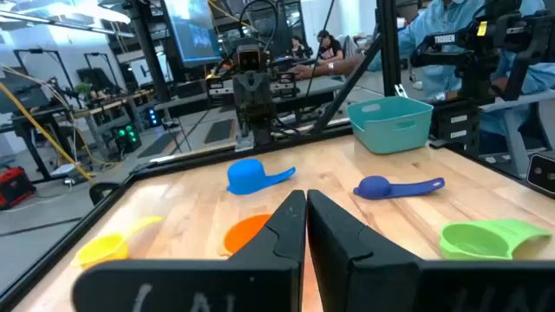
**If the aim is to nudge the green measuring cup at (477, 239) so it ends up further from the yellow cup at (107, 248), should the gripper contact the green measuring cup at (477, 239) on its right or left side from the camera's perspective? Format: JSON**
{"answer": "left"}

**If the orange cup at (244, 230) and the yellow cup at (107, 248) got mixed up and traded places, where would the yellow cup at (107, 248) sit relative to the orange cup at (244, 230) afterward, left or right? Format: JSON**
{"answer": "right"}

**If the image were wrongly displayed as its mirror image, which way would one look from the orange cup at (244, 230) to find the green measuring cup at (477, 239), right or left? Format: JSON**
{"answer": "left"}

